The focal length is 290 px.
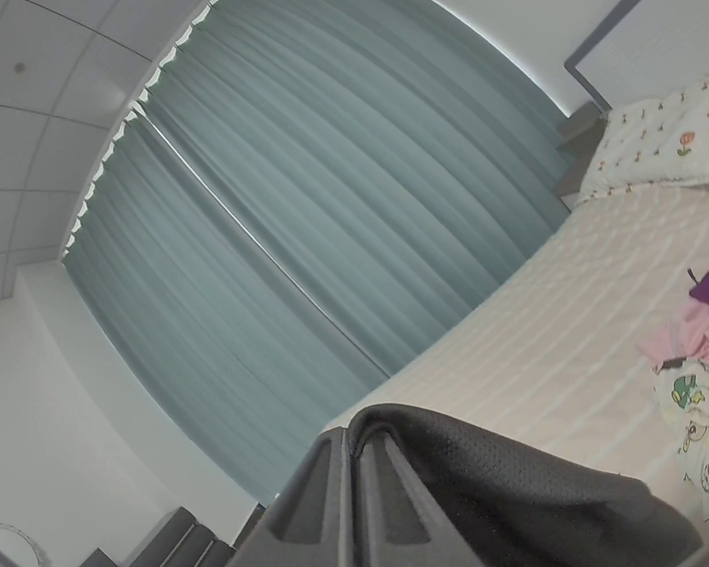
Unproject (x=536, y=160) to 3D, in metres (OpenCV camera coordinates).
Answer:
(0.955, -0.637, 1.323)

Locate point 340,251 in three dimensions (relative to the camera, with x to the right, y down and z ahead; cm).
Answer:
(-7.4, -17.0, 156.6)

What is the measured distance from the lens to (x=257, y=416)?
187.4 centimetres

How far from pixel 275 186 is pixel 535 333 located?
4.686 feet

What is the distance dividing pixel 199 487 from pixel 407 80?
10.059ft

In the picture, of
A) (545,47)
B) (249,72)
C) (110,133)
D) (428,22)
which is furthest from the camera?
(110,133)

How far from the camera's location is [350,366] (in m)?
1.674

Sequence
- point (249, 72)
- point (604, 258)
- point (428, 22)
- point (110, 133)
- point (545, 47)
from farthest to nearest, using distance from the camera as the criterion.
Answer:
1. point (110, 133)
2. point (249, 72)
3. point (428, 22)
4. point (545, 47)
5. point (604, 258)

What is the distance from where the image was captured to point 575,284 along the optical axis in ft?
2.265

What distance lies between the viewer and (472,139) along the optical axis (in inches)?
53.33

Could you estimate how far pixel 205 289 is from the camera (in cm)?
175.5

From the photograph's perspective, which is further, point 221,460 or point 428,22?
point 221,460

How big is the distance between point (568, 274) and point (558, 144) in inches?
39.75

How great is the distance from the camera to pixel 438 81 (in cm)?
132.5

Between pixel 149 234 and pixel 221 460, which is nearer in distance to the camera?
pixel 149 234

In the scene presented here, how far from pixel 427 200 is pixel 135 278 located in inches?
81.96

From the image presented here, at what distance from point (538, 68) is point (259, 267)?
184.1 centimetres

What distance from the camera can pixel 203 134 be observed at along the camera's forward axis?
1.579m

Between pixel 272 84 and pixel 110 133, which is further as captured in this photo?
pixel 110 133

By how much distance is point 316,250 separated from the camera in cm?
158.8

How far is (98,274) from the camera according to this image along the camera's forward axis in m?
1.942

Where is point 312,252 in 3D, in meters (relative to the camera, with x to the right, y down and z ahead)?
(-0.231, -0.168, 1.592)

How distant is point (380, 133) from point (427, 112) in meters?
0.273
